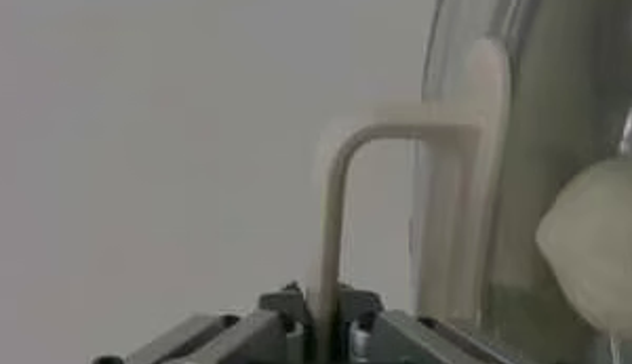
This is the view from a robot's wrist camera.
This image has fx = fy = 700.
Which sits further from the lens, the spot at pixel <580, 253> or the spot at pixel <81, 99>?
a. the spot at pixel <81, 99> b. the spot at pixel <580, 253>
a
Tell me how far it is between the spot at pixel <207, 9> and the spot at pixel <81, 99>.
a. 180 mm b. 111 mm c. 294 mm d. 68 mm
b
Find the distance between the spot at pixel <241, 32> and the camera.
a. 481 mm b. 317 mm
a
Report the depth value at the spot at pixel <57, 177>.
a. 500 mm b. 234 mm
a
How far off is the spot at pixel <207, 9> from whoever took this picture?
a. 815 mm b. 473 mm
b
